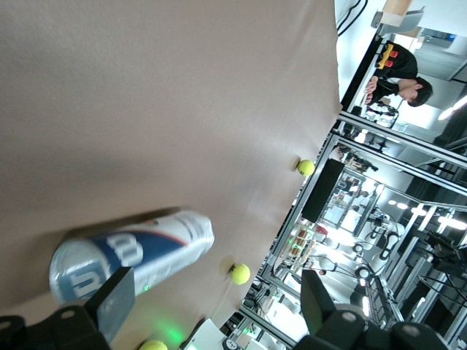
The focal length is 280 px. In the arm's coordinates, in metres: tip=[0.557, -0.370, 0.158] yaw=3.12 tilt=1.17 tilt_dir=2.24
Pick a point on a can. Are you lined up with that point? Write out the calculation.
Can: pixel (159, 246)
Going straight down, the gripper lands at: (48, 168)
Error right in the picture ≈ 0.031 m
Error up in the picture ≈ -0.132 m
Picture right, in the arm's axes = (cos(yaw), sin(yaw)) = (cos(3.12), sin(3.12)) = (-1.000, 0.022)
Picture up, in the arm's axes = (-sin(yaw), cos(yaw)) = (-0.022, -1.000)
Move = error right · picture right + error up · picture up = 0.031 · (-1.000, 0.022) + (-0.132) · (-0.022, -1.000) = (-0.028, 0.133) m
New position = tip + move = (0.557, -0.370) + (-0.028, 0.133) = (0.529, -0.237) m
Distance to move = √((-0.028)² + 0.133²) = 0.136 m
Lined up (within 0.02 m)? 0.136 ≥ 0.02, so no
